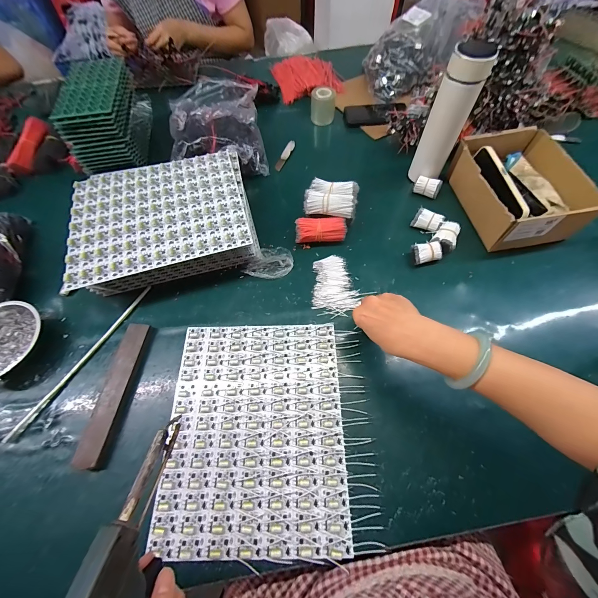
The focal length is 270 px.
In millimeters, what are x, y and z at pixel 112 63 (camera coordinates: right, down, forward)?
(-386, -487, 558)

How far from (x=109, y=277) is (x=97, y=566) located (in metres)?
0.350

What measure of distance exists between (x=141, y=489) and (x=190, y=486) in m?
0.100

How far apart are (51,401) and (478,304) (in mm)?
711

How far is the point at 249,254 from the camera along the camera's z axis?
0.499 meters

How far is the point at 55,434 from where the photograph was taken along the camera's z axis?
0.396 metres

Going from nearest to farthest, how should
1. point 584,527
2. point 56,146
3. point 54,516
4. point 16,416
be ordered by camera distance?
point 584,527, point 54,516, point 16,416, point 56,146

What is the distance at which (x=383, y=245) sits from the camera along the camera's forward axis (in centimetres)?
53.0

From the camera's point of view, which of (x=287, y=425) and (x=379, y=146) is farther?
(x=379, y=146)

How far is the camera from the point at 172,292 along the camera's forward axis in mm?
493

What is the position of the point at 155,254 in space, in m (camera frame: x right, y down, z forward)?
(-0.232, -0.072, 0.436)

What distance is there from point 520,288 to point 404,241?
214 millimetres

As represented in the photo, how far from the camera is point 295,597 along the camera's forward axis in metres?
0.338

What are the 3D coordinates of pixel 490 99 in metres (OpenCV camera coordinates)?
(0.383, -0.400, 0.540)

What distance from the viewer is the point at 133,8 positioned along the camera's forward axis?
0.790 m

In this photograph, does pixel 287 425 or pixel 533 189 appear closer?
pixel 287 425

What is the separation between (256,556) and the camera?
1.039 ft

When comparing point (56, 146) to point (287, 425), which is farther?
point (56, 146)

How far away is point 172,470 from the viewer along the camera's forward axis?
362mm

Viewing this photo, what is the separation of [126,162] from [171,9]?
616 mm

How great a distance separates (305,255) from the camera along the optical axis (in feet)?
1.713

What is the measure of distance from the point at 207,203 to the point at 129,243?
14.4 cm

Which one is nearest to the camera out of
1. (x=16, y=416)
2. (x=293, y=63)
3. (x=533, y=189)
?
(x=16, y=416)
